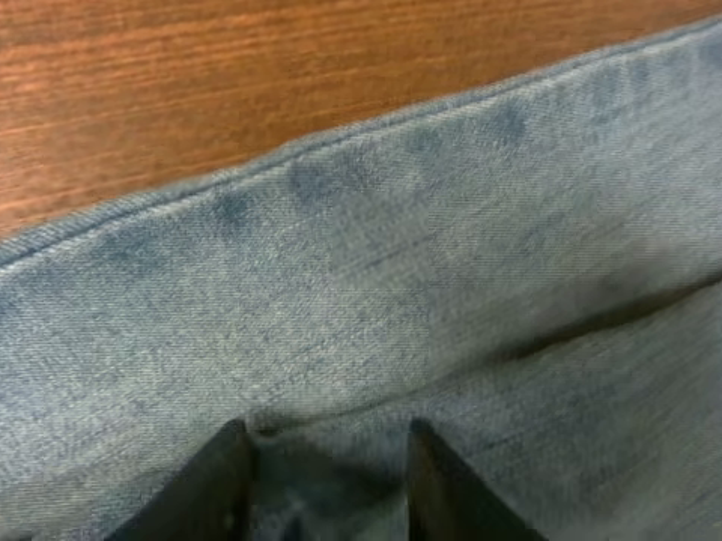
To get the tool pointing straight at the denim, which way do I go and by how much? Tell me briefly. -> 42 mm right and 24 mm up, roughly.
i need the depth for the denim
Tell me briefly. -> About 114 mm from the camera.
